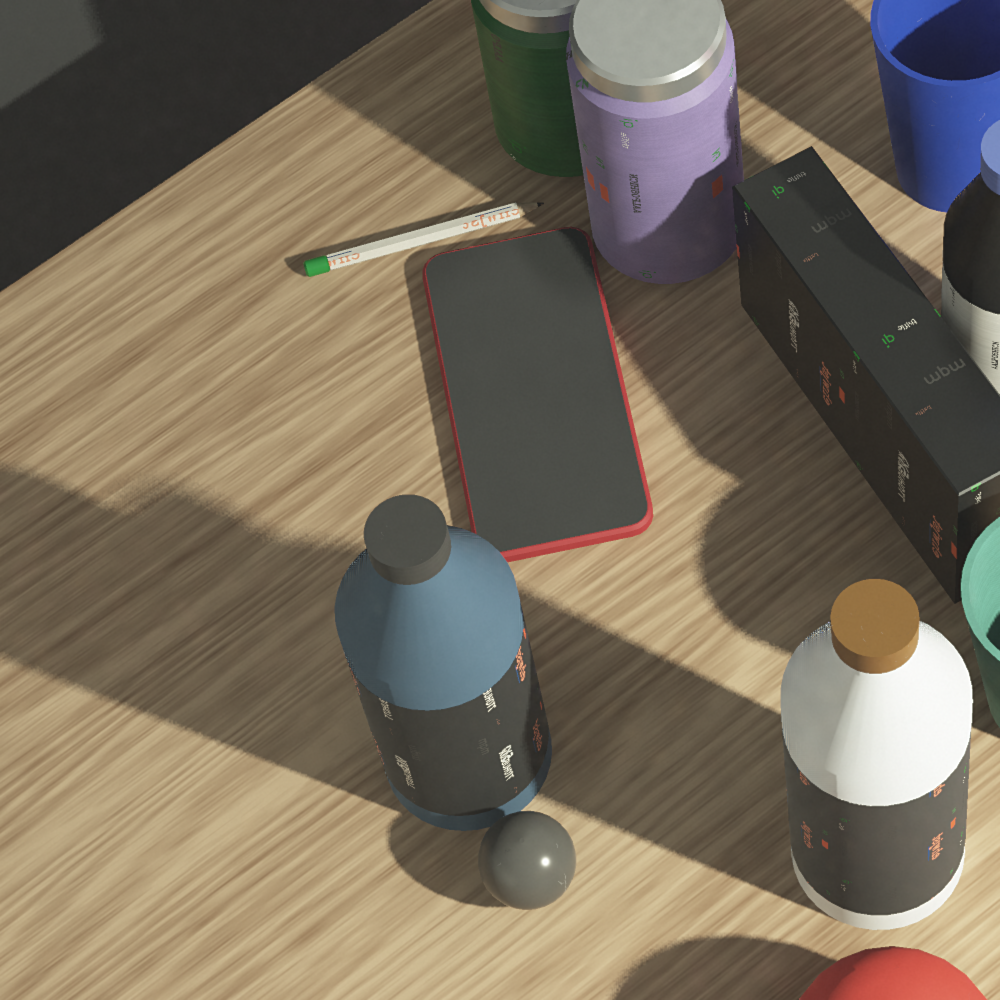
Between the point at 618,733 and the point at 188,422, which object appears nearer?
the point at 618,733

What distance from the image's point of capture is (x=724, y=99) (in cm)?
126.1

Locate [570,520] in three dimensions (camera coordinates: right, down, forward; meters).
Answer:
(0.030, 0.009, 1.293)

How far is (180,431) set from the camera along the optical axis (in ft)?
4.418

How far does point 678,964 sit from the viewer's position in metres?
1.198

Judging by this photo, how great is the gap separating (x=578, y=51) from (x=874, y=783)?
341 mm

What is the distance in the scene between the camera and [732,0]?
1.431m

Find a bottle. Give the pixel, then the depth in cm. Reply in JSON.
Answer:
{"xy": [443, 667], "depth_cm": 112.0}

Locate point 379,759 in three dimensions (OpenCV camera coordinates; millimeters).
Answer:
(-49, 106, 1256)

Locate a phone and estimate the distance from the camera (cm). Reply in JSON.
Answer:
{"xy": [536, 394], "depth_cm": 132.6}

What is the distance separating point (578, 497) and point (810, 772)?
23.9cm

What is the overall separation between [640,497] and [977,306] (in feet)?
0.570

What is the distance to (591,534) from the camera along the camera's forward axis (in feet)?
4.228

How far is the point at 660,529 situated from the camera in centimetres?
129.5

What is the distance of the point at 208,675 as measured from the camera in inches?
50.58

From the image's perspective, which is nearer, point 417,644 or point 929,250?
point 417,644

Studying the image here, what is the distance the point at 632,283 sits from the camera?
4.458ft

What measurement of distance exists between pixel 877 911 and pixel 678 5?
0.373 m

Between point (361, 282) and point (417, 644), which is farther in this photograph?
point (361, 282)
